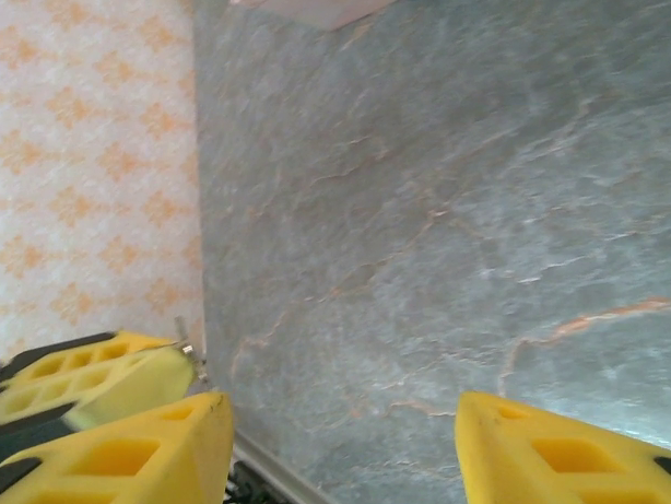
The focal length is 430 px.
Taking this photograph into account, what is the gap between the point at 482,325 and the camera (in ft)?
0.816

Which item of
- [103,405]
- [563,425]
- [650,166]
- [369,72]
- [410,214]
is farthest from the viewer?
[369,72]

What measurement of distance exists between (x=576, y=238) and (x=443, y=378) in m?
0.122

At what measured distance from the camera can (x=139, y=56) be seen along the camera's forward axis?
26.74 inches

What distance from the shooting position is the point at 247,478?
19.77 inches

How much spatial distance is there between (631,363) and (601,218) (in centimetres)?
6.6

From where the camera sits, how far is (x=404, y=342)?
0.300 meters

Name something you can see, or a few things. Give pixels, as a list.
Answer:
- key [187,347]

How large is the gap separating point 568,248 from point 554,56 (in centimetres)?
9.6

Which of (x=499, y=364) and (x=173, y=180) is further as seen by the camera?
(x=173, y=180)

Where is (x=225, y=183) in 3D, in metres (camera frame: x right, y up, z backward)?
(-0.141, 0.089, -0.551)

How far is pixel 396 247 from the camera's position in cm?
30.4

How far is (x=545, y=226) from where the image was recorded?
0.709ft

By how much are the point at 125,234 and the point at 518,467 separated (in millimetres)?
701

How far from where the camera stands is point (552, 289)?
215 millimetres

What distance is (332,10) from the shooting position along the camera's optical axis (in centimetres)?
31.4

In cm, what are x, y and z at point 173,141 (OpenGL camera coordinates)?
(-26.9, 18.3, -70.8)

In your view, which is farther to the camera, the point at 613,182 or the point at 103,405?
the point at 613,182
